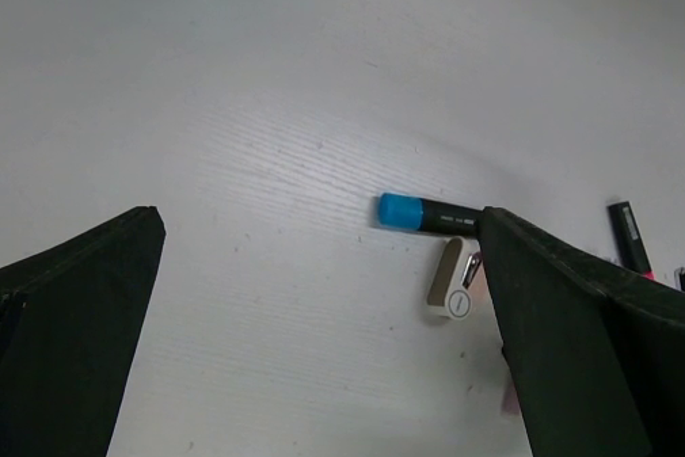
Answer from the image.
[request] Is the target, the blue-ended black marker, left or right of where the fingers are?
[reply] Hmm, right.
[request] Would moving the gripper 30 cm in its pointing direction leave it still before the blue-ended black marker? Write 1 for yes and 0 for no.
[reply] 0
